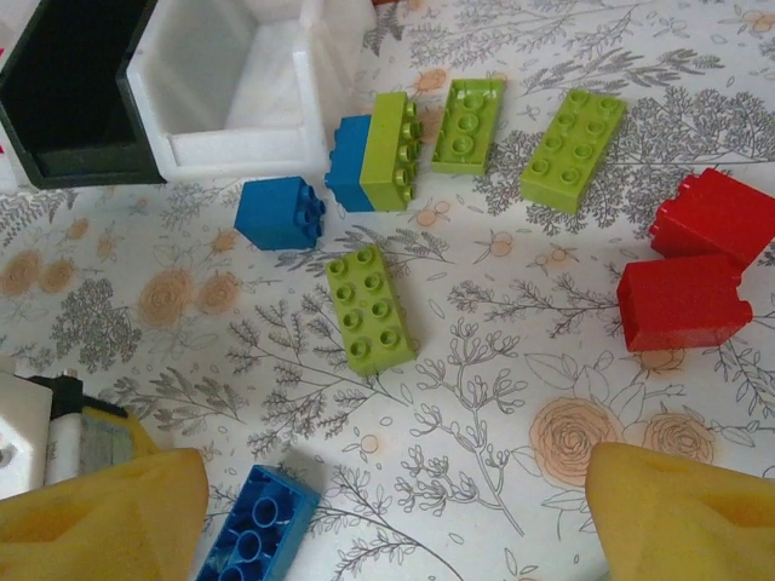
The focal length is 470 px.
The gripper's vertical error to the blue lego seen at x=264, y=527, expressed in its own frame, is 12.0 cm down.
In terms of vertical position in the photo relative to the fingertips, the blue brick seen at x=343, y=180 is further up.
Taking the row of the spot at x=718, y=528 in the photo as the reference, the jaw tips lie above it.
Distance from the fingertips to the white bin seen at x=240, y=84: 35.8 cm.
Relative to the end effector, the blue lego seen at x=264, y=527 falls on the left.
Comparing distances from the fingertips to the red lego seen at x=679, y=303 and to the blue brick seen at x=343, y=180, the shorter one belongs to the red lego.
